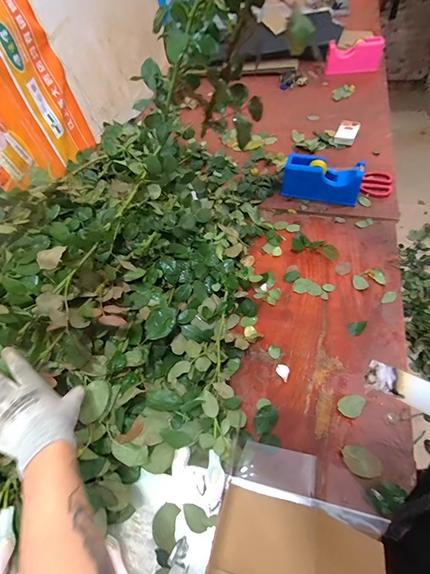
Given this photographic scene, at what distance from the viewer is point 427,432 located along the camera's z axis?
128.4 cm

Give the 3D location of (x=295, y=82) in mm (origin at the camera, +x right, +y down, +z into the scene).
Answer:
(342, -866, 1339)

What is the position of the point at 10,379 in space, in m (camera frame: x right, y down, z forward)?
(-0.273, 0.124, 0.421)

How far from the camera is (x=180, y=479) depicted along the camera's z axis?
0.523m

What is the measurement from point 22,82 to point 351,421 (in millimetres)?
1074

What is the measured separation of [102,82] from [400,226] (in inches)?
71.18

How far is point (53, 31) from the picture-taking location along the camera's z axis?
34.22 inches

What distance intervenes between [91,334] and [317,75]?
4.937 feet

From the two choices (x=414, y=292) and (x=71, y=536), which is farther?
(x=414, y=292)

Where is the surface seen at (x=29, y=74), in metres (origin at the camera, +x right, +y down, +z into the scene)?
(-0.476, -0.545, 0.811)

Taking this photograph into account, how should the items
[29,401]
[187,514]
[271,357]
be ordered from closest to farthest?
[29,401] < [187,514] < [271,357]

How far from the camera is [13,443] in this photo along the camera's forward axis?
37.3 centimetres

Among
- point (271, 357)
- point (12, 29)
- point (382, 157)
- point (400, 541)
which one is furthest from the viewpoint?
point (382, 157)

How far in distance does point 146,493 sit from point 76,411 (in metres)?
0.214

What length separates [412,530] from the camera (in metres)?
0.306

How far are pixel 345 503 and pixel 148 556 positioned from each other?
31.4 cm

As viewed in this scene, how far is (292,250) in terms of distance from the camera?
803 millimetres

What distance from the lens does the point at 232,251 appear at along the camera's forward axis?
75.0 cm

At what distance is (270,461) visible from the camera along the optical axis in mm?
531

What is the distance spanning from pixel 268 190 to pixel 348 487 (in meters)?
0.709

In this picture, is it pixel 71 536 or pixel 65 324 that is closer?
pixel 71 536

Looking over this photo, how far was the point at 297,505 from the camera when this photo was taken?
0.485 meters
